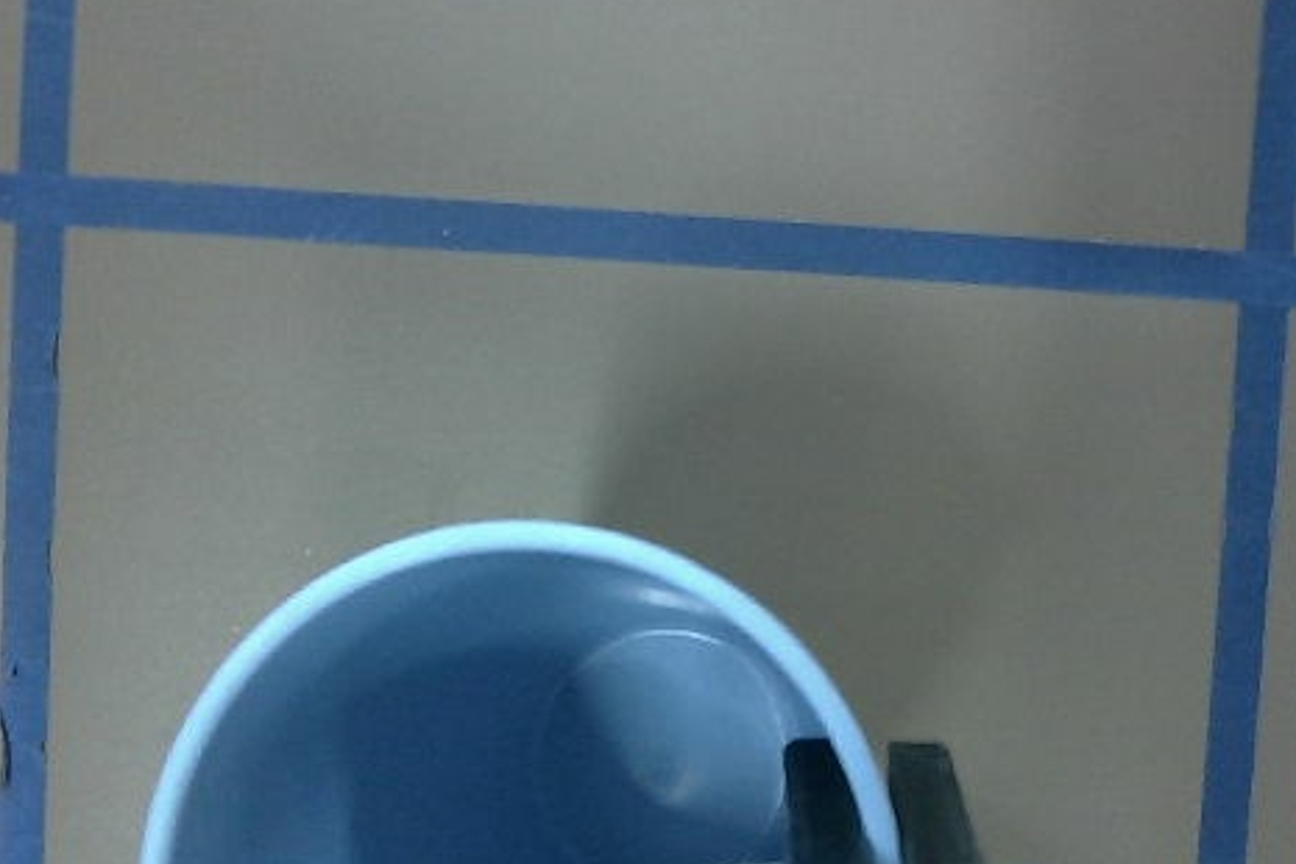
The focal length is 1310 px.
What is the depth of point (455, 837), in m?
0.21
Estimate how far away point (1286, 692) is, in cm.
25.6
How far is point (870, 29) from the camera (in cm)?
24.9
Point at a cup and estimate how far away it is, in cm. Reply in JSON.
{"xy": [511, 726], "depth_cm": 23.1}
